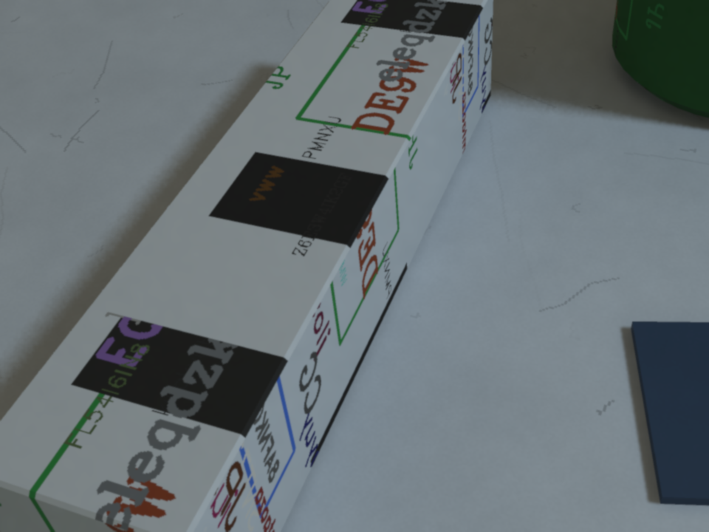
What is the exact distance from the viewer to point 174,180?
0.28 meters

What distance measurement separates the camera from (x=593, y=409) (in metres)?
0.21

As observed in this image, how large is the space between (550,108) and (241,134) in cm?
11.3

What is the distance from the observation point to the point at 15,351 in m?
0.24

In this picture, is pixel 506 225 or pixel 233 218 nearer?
pixel 233 218

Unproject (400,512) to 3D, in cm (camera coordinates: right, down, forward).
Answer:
(1.0, 5.3, 19.4)

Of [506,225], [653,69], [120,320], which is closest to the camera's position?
[120,320]

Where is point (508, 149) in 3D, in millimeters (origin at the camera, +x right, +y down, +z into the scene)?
(48, -36, 279)

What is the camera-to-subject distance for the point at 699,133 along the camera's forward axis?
277 millimetres

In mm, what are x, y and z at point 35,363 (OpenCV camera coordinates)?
(-82, 25, 233)

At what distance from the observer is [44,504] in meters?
0.16

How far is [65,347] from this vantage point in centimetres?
18.2

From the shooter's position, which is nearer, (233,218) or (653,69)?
(233,218)

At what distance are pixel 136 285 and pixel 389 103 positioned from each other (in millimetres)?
83

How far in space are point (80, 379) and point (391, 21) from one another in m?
0.14

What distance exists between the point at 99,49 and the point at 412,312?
0.600 feet

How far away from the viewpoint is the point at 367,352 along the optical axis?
226mm

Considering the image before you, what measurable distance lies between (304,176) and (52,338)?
0.08 meters

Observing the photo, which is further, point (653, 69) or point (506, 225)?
point (653, 69)

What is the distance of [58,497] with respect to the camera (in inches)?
6.18

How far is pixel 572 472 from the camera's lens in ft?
0.65

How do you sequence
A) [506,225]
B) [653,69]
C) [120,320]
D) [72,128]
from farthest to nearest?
[72,128] > [653,69] > [506,225] > [120,320]
